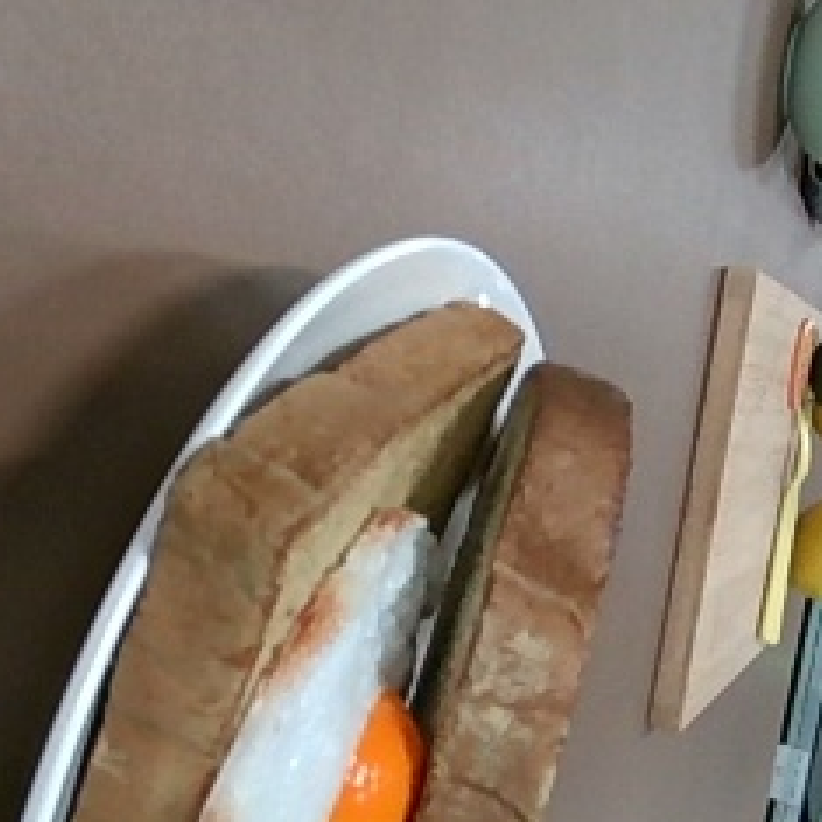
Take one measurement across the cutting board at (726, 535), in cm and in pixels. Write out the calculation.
Actual size ≈ 24.4 cm
Edge pixels: (690, 723), (775, 283)
Size in pixels = √((775 - 690)² + (723 - 283)²) = 448 px
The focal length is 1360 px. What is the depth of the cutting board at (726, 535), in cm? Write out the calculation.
Depth = focal length · actual size / size in pixels = 1360 · 24.4 / 448 = 74.1 cm
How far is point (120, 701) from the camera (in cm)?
17.6
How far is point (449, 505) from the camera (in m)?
0.247
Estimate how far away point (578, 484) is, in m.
0.217
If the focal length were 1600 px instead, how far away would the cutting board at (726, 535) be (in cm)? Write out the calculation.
Depth = focal length · actual size / size in pixels = 1600 · 24.4 / 448 = 87.1 cm
